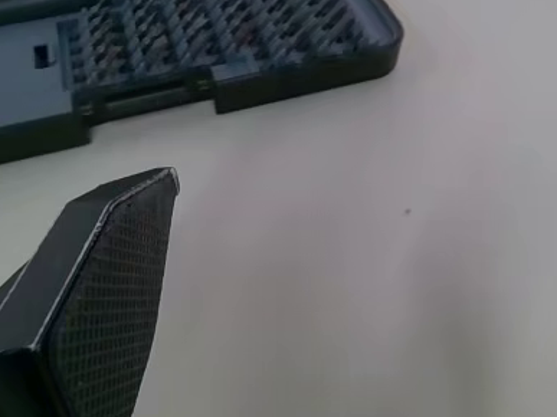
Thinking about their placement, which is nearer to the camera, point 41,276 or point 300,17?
point 41,276

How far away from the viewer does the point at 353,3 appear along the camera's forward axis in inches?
8.69

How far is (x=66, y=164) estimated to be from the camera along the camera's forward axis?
7.52 inches

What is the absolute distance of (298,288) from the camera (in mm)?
154

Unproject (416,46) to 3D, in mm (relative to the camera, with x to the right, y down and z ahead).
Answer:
(56, -66, 226)

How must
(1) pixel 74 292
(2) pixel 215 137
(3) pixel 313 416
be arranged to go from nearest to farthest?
1. (1) pixel 74 292
2. (3) pixel 313 416
3. (2) pixel 215 137

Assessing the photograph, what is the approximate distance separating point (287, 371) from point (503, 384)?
0.052 metres

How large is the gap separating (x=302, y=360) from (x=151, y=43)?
13.0cm

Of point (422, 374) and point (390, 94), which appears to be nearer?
point (422, 374)

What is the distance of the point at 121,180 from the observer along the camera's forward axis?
90 millimetres

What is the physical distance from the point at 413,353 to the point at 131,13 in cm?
16.2

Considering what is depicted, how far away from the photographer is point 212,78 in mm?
200

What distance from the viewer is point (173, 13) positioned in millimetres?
216

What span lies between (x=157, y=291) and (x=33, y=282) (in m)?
0.031

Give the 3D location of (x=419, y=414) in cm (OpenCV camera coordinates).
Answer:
(3.3, 4.9, 13.7)

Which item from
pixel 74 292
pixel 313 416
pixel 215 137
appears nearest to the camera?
pixel 74 292

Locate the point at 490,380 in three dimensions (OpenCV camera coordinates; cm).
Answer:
(5.1, 4.1, 14.0)

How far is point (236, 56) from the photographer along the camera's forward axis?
7.94 inches

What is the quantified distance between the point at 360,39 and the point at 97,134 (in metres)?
0.102

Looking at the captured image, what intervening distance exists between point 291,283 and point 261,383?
2.8 cm

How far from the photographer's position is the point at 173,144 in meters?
0.195

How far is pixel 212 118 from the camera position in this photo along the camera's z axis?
7.98 inches

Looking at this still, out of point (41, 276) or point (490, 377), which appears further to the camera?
point (490, 377)
